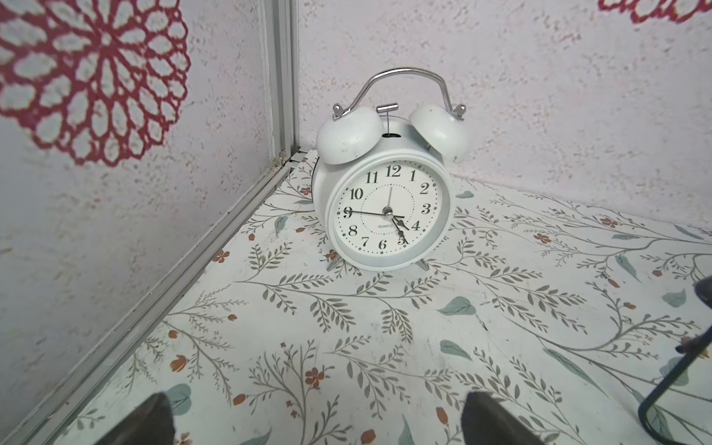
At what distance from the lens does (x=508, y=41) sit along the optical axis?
13.38 inches

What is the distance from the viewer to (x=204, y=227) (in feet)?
1.14

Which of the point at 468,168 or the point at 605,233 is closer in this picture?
the point at 605,233

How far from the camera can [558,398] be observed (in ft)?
0.69

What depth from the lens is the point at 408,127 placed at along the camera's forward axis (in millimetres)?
228

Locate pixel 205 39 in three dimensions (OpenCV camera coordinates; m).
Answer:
(-0.157, -0.176, 0.312)

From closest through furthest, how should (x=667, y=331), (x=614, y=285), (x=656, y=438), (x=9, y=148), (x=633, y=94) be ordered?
(x=9, y=148) → (x=656, y=438) → (x=667, y=331) → (x=614, y=285) → (x=633, y=94)

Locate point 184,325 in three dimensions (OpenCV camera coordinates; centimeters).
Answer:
(-13.3, 7.5, 22.4)

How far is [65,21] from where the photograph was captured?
192 millimetres

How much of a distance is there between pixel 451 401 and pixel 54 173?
0.31 m

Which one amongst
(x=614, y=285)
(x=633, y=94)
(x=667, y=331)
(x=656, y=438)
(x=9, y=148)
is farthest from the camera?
(x=633, y=94)

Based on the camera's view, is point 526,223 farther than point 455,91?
No

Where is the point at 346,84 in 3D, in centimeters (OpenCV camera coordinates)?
(-1.5, -16.5, 40.1)

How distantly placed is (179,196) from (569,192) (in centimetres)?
45.9

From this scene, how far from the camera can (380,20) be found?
0.35 m

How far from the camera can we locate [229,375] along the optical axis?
7.90 inches

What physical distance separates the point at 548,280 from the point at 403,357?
0.16 metres

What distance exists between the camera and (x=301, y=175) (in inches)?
15.68

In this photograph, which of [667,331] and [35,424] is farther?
[667,331]

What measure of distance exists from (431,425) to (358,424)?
0.148 ft

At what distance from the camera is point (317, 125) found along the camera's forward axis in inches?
17.27

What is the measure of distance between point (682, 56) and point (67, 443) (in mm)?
558

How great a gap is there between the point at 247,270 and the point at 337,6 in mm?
292
